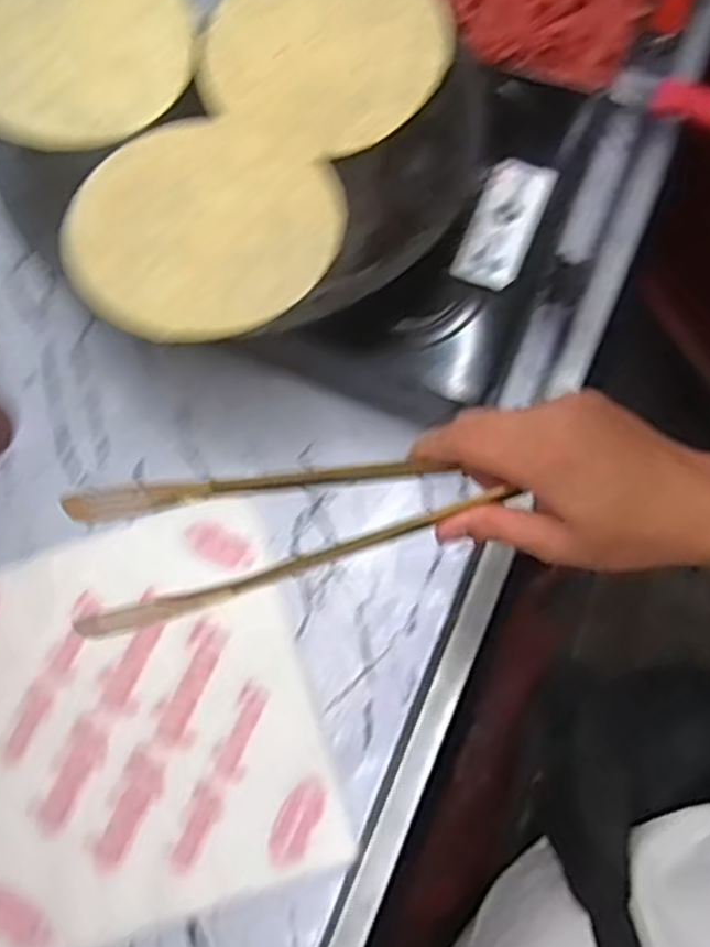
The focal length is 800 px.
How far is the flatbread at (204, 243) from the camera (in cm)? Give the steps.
Endpoints: (59, 230), (344, 230)
True size ≈ 18.7 cm
Size in pixels = 344 - 59 = 285 px
Depth = focal length × true size / size in pixels = 800 × 18.7 / 285 = 52.5 cm
